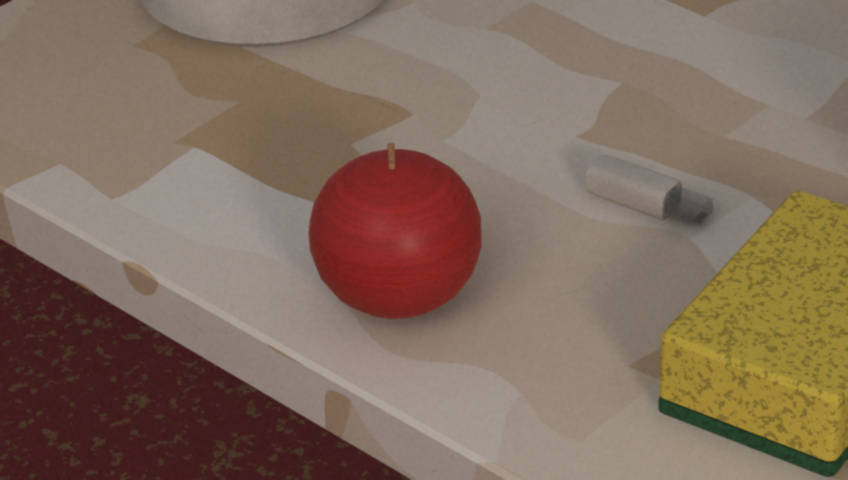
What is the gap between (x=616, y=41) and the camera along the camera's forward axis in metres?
0.989

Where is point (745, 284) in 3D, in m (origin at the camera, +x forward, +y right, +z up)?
(0.782, 0.114, -0.016)

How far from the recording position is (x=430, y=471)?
78.9 centimetres

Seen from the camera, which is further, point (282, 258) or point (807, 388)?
point (282, 258)

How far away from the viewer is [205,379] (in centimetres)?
203.0

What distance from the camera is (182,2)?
3.248 feet

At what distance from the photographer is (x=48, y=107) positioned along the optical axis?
0.960 metres

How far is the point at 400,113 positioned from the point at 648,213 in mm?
129

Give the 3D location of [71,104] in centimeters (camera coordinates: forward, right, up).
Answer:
(96.2, -15.3, 5.9)

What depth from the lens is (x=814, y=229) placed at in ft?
2.650

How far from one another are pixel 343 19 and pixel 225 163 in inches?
4.46

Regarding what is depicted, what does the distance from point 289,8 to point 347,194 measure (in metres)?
0.202

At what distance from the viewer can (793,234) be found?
0.806 meters

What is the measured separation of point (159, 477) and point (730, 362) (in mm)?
1231

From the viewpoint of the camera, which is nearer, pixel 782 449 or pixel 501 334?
pixel 782 449

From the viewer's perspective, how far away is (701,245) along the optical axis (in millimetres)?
862

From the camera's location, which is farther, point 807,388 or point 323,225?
point 323,225
